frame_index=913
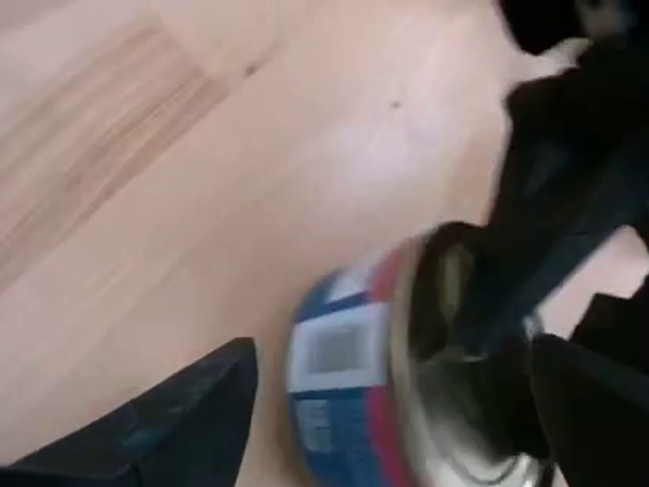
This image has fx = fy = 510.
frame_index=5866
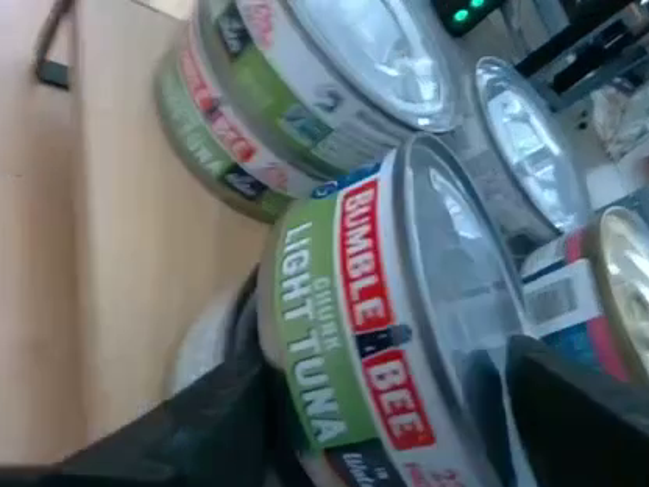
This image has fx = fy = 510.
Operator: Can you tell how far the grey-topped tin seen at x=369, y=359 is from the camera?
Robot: I'd say 8.3 centimeters.
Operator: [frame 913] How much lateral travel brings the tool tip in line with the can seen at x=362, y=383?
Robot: 0.4 centimeters to the left or so.
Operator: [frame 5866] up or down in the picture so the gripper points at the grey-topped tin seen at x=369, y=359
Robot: The answer is up.
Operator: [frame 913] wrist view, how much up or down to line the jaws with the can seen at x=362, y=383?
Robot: Offset is 1.3 centimeters down.
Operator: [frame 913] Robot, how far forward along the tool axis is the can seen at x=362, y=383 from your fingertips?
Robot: Approx. 1.5 centimeters.
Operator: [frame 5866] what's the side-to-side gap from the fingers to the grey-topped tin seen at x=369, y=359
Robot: It comes to 0.5 centimeters to the left.
